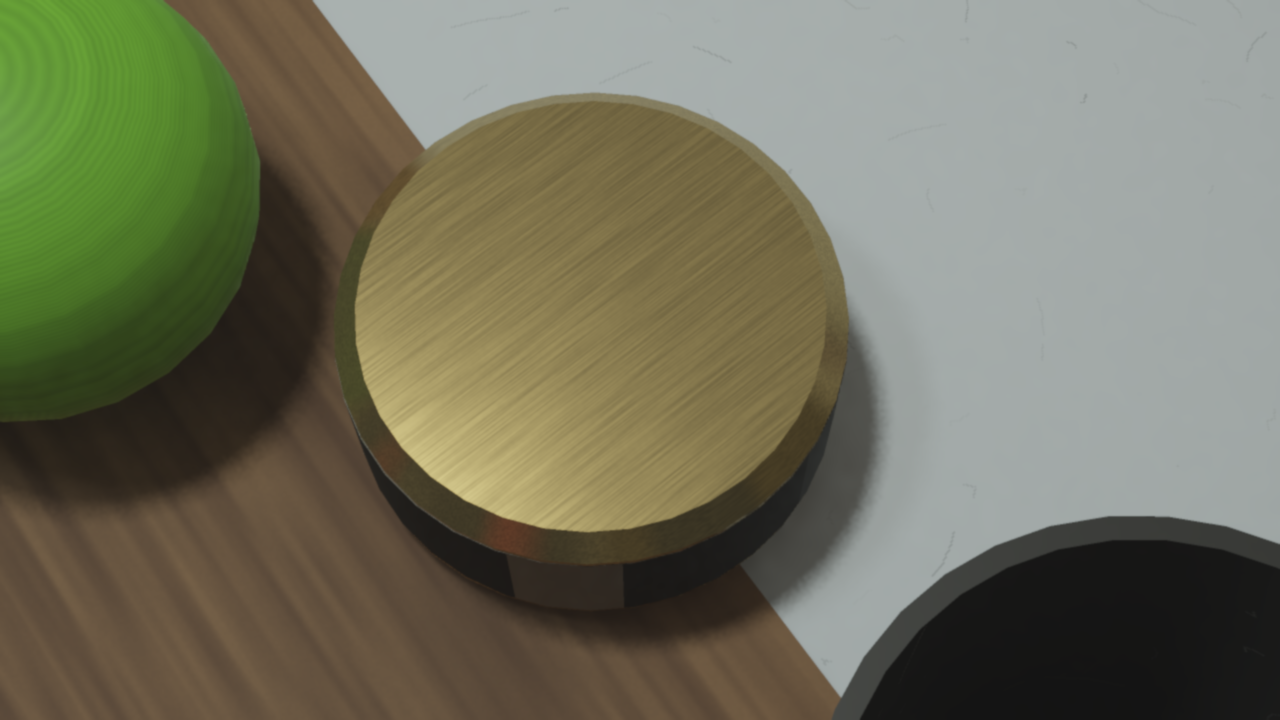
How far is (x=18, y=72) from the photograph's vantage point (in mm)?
308

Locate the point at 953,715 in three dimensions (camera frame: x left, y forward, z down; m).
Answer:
(-0.043, 0.283, 0.049)

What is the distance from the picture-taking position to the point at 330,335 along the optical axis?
36.9cm

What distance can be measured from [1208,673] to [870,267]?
0.412 feet

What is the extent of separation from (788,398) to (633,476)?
0.092ft

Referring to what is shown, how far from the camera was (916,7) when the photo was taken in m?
0.397

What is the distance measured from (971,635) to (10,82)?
6.48 inches

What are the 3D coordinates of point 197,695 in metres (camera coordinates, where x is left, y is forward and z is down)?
(0.075, 0.344, 0.057)

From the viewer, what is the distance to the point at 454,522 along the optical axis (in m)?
0.322

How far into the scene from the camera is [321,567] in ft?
1.156

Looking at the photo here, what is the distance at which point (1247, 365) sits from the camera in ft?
1.207

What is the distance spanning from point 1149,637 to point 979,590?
1.46 inches

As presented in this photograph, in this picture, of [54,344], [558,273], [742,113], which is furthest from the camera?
[742,113]

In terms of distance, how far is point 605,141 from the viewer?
1.131 feet

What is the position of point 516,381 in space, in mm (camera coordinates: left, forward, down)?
(20, 328, 3)

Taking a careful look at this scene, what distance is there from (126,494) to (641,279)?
100 millimetres

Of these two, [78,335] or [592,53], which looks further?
[592,53]

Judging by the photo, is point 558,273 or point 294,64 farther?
point 294,64

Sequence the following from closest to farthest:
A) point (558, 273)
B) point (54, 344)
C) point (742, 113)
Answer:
point (54, 344) < point (558, 273) < point (742, 113)

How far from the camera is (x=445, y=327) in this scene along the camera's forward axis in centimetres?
33.1

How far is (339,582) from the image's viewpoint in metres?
0.351

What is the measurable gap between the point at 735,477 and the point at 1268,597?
0.097 m
